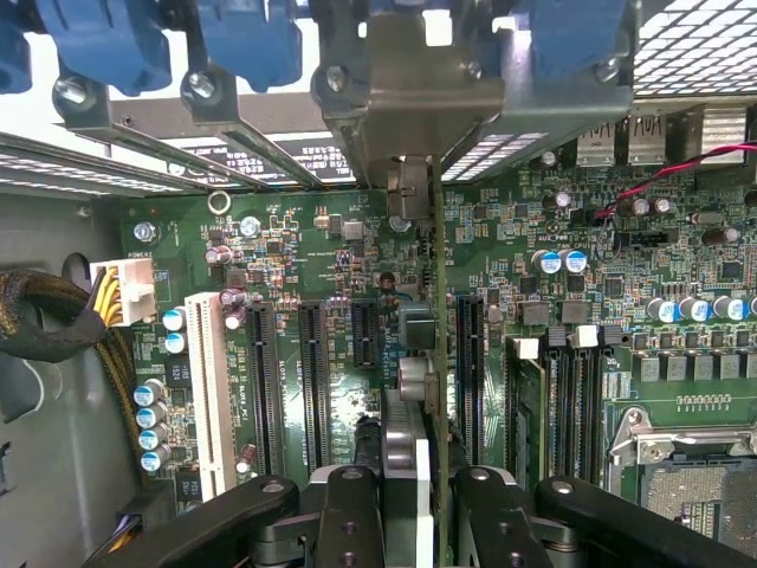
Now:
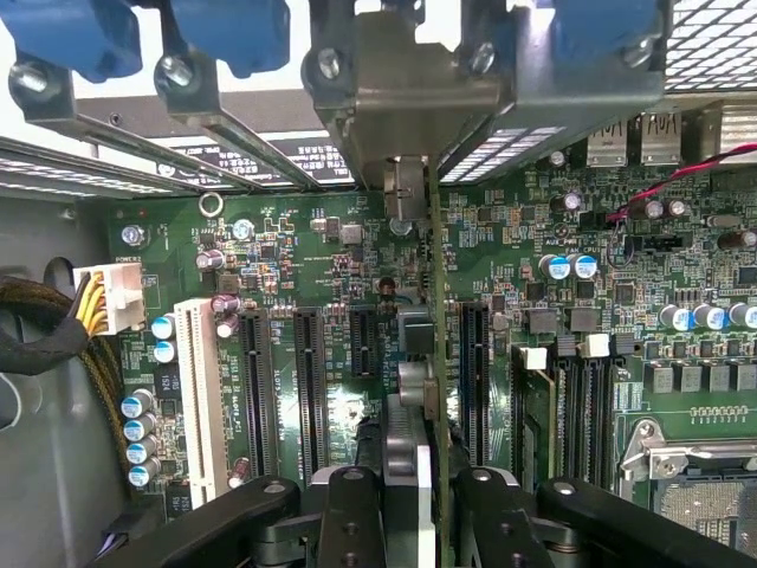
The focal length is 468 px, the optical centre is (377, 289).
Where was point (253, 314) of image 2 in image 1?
[260, 307]
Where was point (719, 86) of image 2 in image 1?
[699, 91]
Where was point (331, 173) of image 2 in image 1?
[334, 172]
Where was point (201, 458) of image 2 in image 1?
[210, 444]
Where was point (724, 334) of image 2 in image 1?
[708, 326]
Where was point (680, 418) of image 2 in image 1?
[667, 406]
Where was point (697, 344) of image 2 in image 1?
[682, 336]
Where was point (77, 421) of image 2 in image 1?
[92, 409]
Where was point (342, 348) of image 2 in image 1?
[344, 339]
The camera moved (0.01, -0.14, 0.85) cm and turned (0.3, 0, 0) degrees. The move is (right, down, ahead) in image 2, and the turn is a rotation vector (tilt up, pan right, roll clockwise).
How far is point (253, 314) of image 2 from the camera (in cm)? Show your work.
Same point in image 1: (260, 307)
Lens distortion: small
Without the rotation = (260, 307) rotated by (-0.3, 0, 0) degrees = (260, 309)
Disparity in x = 260 − 253 = 7 px, too small to triangulate
Depth by eye ≈ 16.9 cm
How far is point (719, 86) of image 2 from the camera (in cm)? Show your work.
Same point in image 1: (699, 91)
Lens distortion: small
Without the rotation = (699, 91) rotated by (-0.3, 0, 0) degrees = (698, 94)
Disparity in x = 698 − 719 = -21 px
Pixels from centre = 698 − 377 = 321 px
Depth = (focal length × move right − pixels from centre × move ahead) / disparity = (468 × 0.01 − 321 × 0.85) / (-21) = (4.68 − 272.85) / (-21) = -268.17 / (-21) = 12.8 cm
